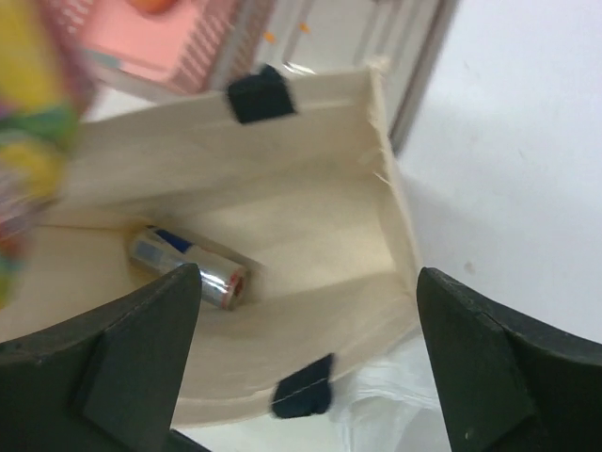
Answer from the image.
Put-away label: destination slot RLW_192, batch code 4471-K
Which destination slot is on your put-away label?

The destination slot is RLW_192.

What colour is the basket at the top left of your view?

The basket is pink.

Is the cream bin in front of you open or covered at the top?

Open at the top

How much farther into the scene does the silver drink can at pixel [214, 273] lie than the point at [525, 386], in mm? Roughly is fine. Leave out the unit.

372

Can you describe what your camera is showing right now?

A cream bin with dark clips on its rim holds a cylindrical item, with a blurry multicoloured object close by on the left, a pink basket behind and two dark gripper fingers at the bottom.

